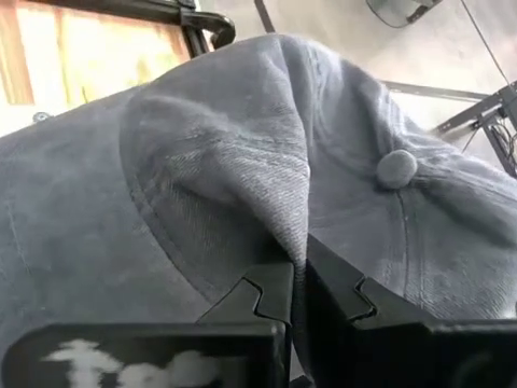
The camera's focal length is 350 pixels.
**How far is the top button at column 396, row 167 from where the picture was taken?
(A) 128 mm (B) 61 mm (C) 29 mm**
A

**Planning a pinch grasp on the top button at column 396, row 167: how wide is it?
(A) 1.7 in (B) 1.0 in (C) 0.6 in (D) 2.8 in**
C

